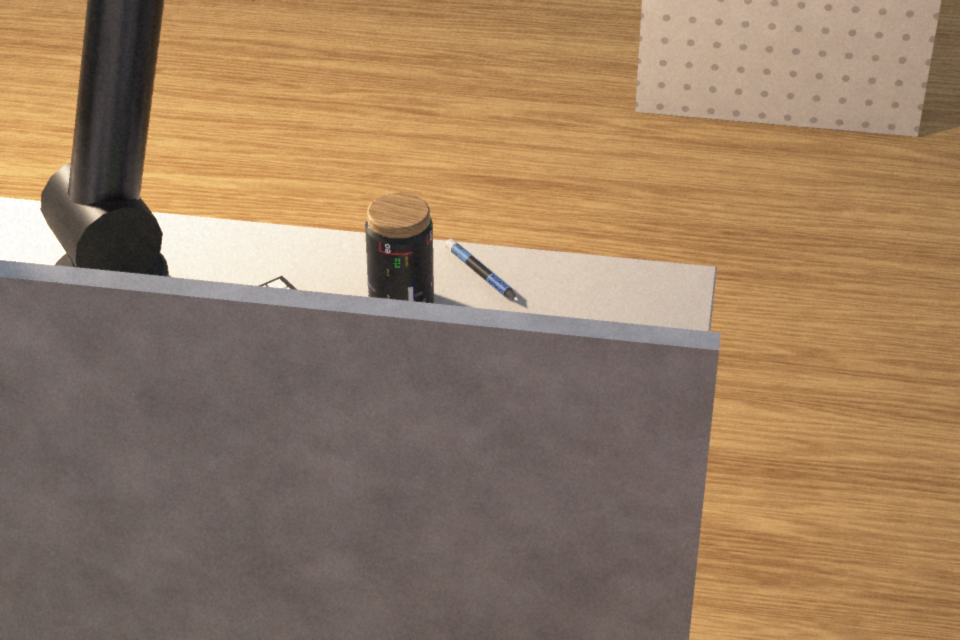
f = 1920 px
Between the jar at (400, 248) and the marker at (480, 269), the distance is sixteen centimetres.
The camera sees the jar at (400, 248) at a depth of two hundred eight centimetres.
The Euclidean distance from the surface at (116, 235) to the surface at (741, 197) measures one hundred sixty-eight centimetres.
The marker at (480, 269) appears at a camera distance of two hundred twenty-one centimetres.
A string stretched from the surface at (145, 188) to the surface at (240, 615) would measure two hundred two centimetres.
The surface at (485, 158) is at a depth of three hundred sixty centimetres.
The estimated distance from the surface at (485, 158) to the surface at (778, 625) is one hundred twenty-three centimetres.
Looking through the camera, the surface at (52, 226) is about two hundred eleven centimetres away.
